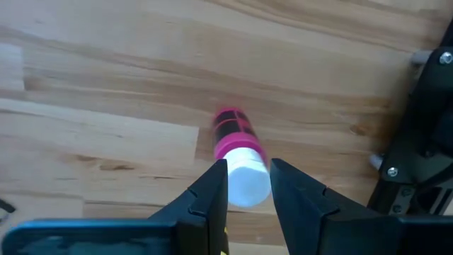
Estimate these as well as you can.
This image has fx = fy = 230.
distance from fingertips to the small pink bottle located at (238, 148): 2.8 cm.
